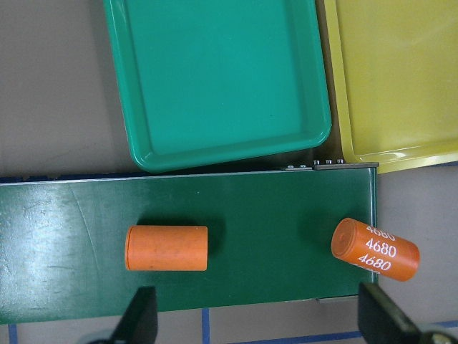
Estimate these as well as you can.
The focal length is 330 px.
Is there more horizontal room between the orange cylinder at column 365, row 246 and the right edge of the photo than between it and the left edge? No.
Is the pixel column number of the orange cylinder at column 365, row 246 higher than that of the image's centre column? Yes.
